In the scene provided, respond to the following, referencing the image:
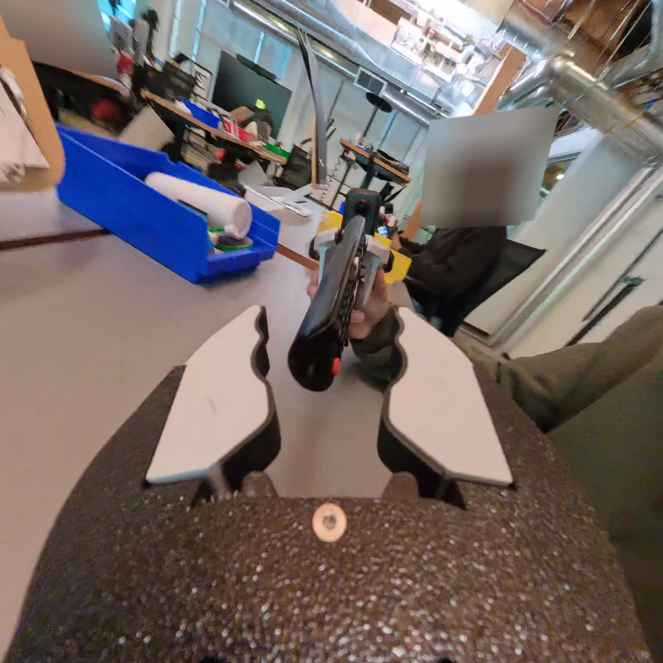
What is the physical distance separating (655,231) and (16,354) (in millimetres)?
4223

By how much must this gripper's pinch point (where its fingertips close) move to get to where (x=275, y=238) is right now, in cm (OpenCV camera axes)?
(-11.1, -17.5, 41.0)

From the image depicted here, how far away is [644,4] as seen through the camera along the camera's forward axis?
245.0 centimetres

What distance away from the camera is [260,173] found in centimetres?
384.8

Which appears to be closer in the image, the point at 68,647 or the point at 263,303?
the point at 68,647

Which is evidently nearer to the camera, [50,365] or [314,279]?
[50,365]

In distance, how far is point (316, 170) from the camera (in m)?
1.080

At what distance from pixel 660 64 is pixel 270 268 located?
357.9 centimetres

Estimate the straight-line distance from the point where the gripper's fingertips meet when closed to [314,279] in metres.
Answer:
0.188

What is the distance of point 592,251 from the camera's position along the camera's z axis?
3027 millimetres

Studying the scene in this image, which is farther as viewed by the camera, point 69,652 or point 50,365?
point 50,365

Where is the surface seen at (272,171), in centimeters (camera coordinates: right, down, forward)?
(-99.8, -271.8, 471.4)

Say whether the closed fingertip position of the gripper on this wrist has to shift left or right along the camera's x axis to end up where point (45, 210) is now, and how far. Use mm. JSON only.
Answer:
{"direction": "left", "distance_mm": 407}

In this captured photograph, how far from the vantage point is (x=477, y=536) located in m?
0.047

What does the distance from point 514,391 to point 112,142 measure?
0.733m

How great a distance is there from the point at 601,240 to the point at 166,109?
4680 millimetres

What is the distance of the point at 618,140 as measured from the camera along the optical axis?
278.5 centimetres

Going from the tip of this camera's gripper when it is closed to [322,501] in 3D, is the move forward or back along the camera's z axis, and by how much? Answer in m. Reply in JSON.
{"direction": "back", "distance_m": 0.090}

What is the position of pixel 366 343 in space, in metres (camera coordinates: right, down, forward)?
(0.047, 0.016, 0.369)

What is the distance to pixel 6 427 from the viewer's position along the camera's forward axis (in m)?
0.180

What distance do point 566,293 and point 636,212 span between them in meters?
0.952

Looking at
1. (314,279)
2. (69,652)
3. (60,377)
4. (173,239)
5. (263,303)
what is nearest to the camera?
(69,652)

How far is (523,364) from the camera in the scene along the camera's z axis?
393 mm

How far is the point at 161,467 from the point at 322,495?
0.213m

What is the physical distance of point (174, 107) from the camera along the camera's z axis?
8.580ft

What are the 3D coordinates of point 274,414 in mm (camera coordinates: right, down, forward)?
(-15, 22, 75)

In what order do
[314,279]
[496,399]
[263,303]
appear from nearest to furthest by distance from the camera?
1. [496,399]
2. [314,279]
3. [263,303]
